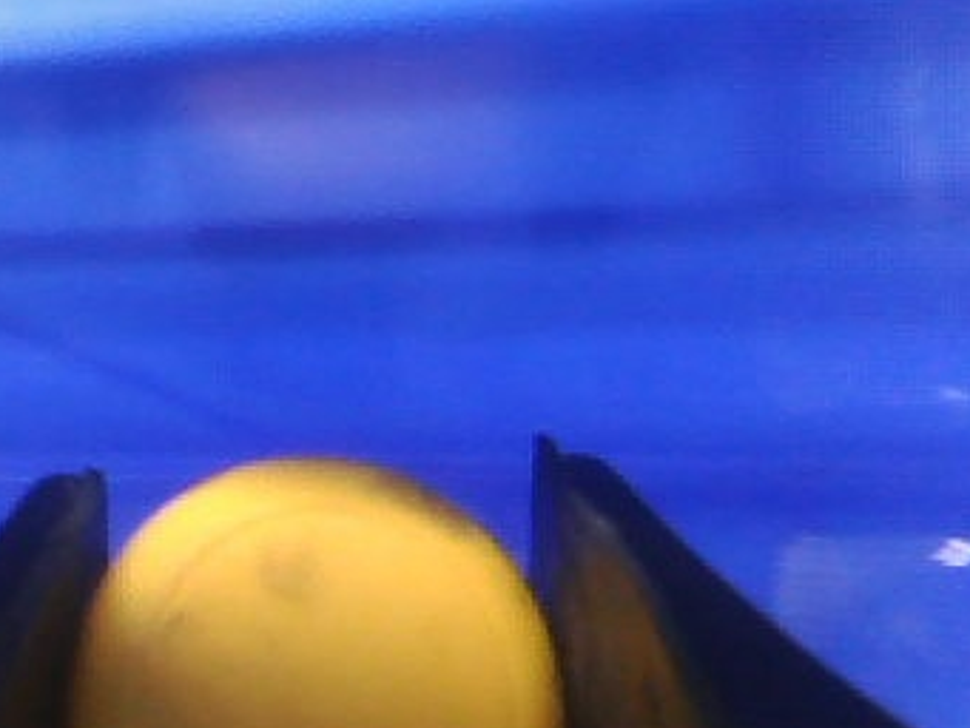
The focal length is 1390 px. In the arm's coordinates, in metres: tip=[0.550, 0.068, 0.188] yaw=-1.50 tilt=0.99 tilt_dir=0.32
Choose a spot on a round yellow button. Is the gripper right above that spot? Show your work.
Round yellow button: at (322, 709)
Where the gripper would land: (321, 573)
Error right in the picture ≈ 0.009 m
Error up in the picture ≈ -0.017 m
Picture right, in the arm's axes = (cos(yaw), sin(yaw)) = (cos(-1.50), sin(-1.50)) = (0.071, -0.997)
Picture up, in the arm's axes = (-sin(yaw), cos(yaw)) = (0.997, 0.071)
Move = error right × picture right + error up × picture up = 0.009 × (0.071, -0.997) + (-0.017) × (0.997, 0.071) = (-0.016, -0.010) m
Goal = tip + move = (0.550, 0.068) + (-0.016, -0.010) = (0.534, 0.058) m
Distance to move = √((-0.016)² + (-0.010)²) = 0.019 m
Lined up (within 0.02 m)? 0.019 < 0.02, so yes
